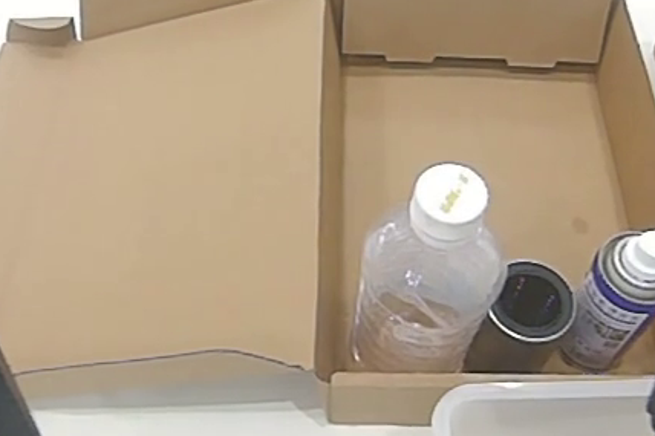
(1) Suppose the white cap located at 450,195 is rotated so it points at the spray can located at 634,279. Does it then point left or right in the camera's view?
Solution: Right.
(2) If this photo were mirrored left-to-right, would the spray can located at 634,279 then appear to the left of the white cap located at 450,195?
Solution: Yes.
(3) Taking image rows numbered from the top, is the row of the spray can located at 634,279 minus the row of the white cap located at 450,195 positive or negative?
Solution: Positive.
